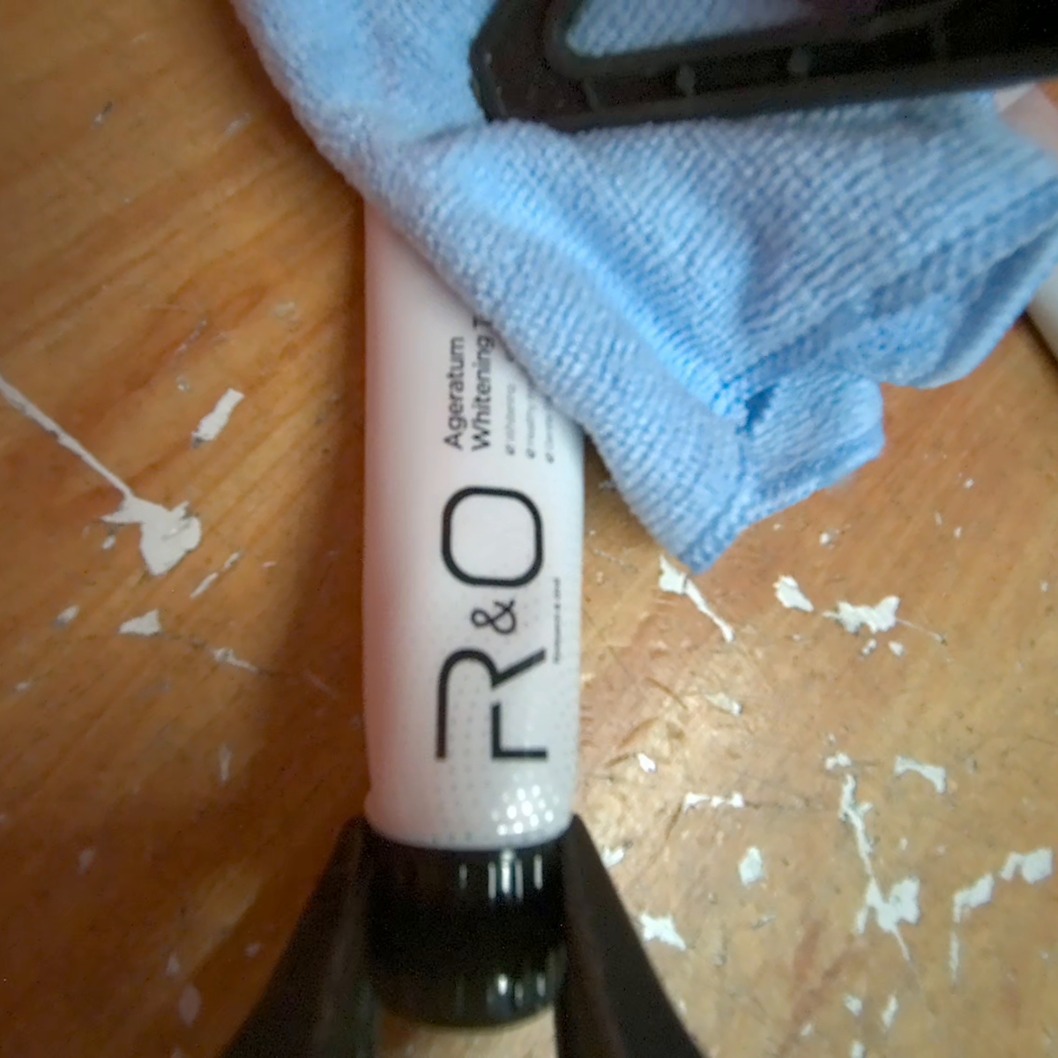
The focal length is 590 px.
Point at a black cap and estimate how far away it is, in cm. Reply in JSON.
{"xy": [467, 912], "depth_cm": 7.5}
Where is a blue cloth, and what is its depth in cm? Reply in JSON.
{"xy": [709, 273], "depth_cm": 9.2}
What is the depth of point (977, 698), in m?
0.135
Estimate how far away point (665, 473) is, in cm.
9.0
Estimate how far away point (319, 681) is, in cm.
9.9
